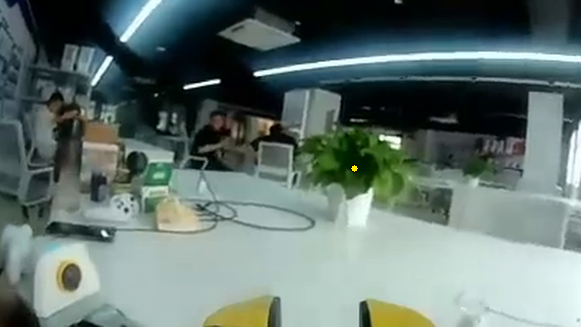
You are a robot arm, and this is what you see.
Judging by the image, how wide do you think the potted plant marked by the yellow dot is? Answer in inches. Best guess: 10.9 in.
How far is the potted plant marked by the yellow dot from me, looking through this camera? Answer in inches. Maybe 35.7 in.
